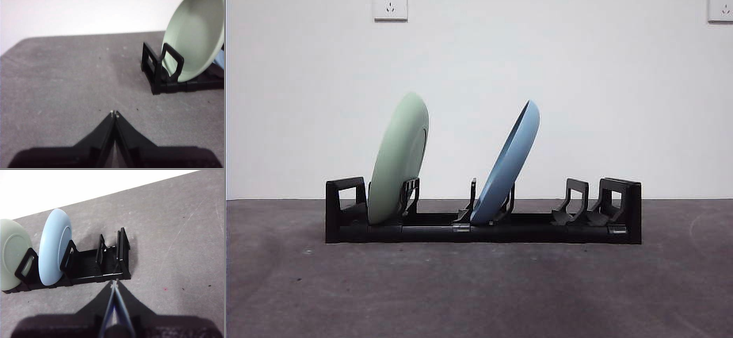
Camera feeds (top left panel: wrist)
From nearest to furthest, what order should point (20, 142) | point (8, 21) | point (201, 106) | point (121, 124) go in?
point (121, 124)
point (20, 142)
point (201, 106)
point (8, 21)

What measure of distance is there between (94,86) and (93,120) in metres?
0.107

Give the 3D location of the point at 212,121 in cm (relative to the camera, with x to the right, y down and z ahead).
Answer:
(16.7, 6.3, 27.3)

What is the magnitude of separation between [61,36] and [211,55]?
61.1 centimetres

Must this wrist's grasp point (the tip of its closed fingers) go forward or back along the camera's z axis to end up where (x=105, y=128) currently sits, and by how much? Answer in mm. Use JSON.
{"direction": "back", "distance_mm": 34}

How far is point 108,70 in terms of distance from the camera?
42.8 cm

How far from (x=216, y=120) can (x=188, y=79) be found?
0.087 meters

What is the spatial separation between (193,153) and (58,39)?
0.687 m

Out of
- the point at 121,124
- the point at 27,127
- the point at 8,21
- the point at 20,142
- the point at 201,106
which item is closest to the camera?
the point at 121,124

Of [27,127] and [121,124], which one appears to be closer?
[121,124]

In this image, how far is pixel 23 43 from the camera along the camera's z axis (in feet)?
2.069

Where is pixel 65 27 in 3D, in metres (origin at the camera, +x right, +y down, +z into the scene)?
(-0.213, -0.247, 0.690)

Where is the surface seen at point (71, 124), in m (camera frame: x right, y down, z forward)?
(-0.074, 0.069, 0.274)

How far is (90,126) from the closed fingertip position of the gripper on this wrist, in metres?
0.149

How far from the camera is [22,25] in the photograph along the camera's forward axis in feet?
2.183

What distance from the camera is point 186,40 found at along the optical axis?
373mm

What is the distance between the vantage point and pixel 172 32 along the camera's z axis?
0.412 meters

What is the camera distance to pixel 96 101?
0.324 metres

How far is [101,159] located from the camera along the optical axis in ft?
0.248

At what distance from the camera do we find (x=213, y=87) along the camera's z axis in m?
0.343

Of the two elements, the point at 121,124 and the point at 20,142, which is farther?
the point at 20,142

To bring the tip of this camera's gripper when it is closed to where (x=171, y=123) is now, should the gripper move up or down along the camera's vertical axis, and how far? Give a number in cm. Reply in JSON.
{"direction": "down", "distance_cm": 4.0}

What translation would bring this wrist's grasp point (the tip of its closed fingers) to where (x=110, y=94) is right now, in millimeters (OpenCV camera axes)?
(-8, -6, 210)

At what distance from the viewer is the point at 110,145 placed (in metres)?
0.104

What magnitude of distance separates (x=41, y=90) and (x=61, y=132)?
142 millimetres

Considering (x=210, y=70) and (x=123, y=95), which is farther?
(x=210, y=70)

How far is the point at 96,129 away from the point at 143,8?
70.1cm
